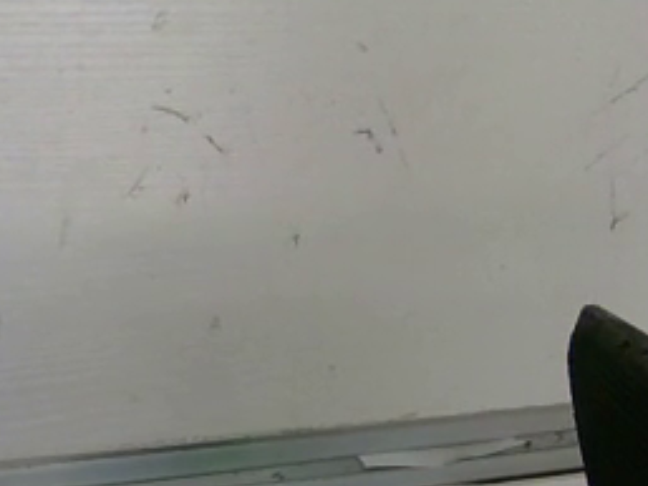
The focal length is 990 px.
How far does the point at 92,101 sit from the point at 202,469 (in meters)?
0.165

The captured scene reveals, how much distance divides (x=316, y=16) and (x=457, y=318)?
0.487ft

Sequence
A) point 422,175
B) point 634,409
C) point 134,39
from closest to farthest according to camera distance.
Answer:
1. point 634,409
2. point 134,39
3. point 422,175

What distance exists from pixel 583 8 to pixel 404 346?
0.574ft

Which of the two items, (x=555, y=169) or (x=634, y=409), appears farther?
(x=555, y=169)

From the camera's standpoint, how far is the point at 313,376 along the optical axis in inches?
17.16

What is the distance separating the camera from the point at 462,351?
1.471 ft

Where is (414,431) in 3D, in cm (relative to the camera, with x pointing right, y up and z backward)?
(4.1, -8.5, -44.6)

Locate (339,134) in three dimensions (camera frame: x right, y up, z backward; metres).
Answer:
(0.007, 0.048, -0.433)

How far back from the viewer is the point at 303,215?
1.416 feet

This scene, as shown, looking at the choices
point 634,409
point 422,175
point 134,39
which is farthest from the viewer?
point 422,175

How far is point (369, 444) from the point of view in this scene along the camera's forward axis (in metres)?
0.444

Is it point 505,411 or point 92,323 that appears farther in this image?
point 505,411

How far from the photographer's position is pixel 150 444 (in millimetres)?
424

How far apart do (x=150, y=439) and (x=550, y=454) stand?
18.2cm

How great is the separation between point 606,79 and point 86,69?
234 millimetres

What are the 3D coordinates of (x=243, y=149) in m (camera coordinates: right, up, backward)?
(-0.035, 0.040, -0.426)

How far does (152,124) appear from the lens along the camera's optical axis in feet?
1.370

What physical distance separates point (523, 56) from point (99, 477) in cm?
26.3

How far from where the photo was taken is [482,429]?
452 millimetres

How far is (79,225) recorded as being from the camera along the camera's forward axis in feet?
1.357

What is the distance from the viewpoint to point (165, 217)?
0.420 metres
